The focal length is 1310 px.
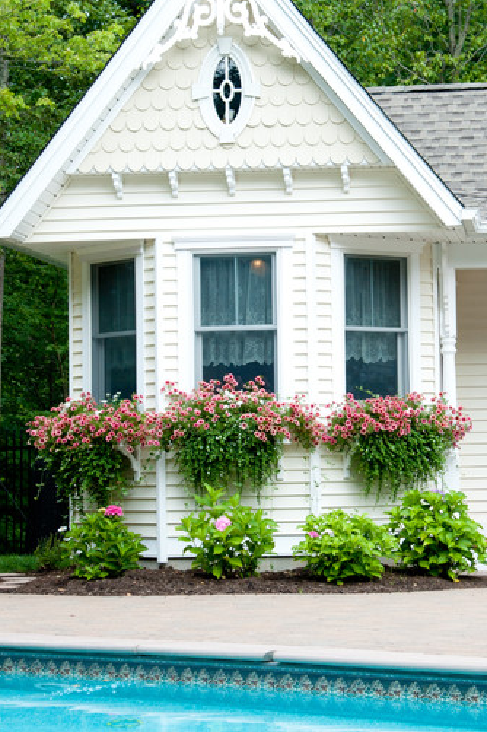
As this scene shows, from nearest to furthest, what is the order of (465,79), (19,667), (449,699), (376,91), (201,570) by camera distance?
(449,699), (19,667), (201,570), (376,91), (465,79)

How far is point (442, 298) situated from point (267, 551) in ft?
9.70

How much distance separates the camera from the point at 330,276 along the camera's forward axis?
12.0 meters

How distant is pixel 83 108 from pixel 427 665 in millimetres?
6708

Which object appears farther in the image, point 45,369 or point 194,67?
point 45,369

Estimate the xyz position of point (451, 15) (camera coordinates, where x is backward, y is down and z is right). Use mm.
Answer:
(-21549, -5848, 3459)

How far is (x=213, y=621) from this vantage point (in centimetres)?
882

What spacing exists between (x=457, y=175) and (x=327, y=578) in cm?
448

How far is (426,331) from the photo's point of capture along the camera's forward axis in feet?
40.5

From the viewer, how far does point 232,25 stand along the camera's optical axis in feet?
39.3

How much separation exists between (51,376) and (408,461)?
43.4 ft

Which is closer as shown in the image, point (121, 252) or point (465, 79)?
point (121, 252)

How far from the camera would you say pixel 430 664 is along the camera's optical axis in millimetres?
6849

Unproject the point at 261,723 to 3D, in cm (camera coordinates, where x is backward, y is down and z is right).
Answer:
(-710, 192, 10)

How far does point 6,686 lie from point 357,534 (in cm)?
395

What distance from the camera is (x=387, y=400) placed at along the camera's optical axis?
11635 millimetres

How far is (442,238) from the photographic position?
12.1 m

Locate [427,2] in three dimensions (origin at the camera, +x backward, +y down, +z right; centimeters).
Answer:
(-2163, -608, 308)

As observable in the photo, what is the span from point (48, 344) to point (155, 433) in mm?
10886

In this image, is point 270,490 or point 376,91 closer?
point 270,490

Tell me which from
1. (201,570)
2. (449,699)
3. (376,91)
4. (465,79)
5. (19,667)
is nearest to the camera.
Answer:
(449,699)

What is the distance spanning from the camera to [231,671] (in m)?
7.45

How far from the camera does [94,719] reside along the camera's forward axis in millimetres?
7374
